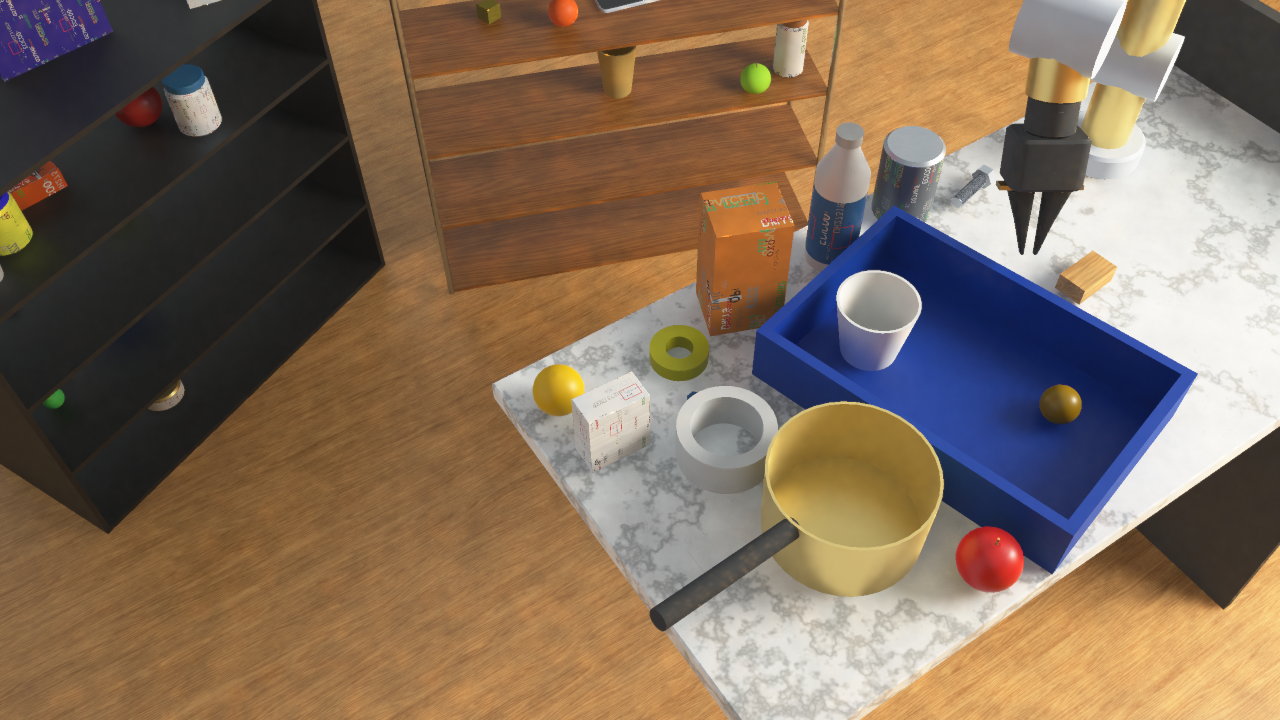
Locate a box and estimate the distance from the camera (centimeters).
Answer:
(742,256), 125.2 centimeters

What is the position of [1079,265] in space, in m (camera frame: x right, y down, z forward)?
(0.521, -0.112, 1.379)

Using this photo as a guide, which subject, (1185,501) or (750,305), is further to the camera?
(1185,501)

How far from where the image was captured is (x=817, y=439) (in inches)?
47.48

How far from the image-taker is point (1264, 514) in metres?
1.887

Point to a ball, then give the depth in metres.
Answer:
(1060, 404), 1.231 metres

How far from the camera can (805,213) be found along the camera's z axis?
271.6cm

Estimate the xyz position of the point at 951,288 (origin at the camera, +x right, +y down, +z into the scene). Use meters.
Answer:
(0.368, -0.084, 1.372)

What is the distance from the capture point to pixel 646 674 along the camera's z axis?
2.007m

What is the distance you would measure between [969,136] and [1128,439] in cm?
177.9

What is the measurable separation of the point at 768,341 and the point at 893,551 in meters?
0.281

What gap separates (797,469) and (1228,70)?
0.890 m

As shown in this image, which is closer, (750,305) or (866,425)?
(866,425)

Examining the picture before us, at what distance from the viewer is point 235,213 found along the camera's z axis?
2.185m

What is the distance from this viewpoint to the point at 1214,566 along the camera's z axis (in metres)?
2.042

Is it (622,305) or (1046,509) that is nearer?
(1046,509)

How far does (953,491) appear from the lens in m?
1.181

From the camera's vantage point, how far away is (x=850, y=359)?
4.287 ft

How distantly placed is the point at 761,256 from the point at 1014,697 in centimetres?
111.2
